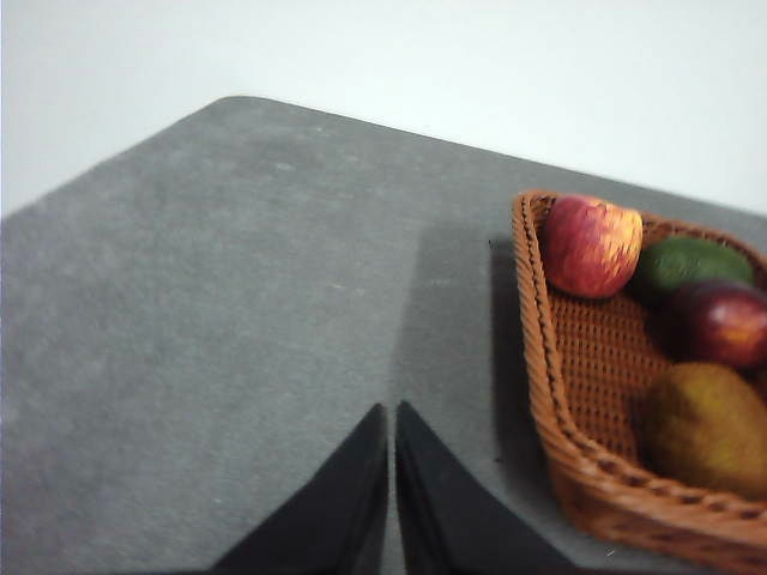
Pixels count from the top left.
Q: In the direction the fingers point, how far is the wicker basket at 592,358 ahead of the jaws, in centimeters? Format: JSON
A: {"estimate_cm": 20.1}
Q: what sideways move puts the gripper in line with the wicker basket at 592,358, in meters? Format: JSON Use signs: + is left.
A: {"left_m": -0.125}
